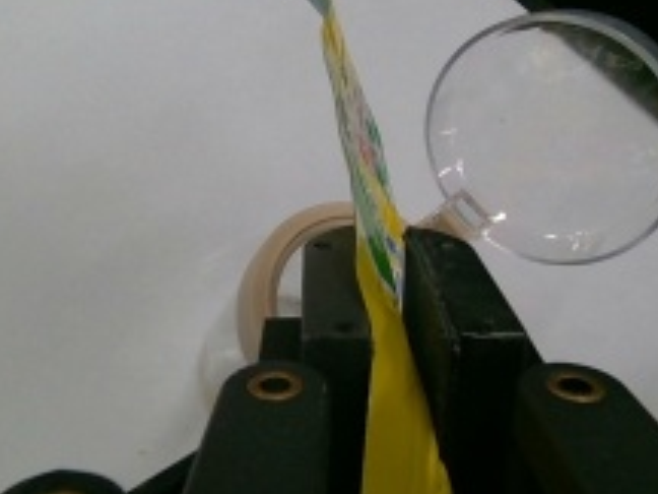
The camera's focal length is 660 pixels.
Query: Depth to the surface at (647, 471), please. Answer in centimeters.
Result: 6.0 centimeters
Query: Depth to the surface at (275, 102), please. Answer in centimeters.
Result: 35.4 centimeters
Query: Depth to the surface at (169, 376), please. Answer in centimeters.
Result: 27.7 centimeters
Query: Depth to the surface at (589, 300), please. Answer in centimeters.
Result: 37.1 centimeters
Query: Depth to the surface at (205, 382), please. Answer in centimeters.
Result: 28.1 centimeters
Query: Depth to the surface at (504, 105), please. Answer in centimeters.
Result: 20.7 centimeters
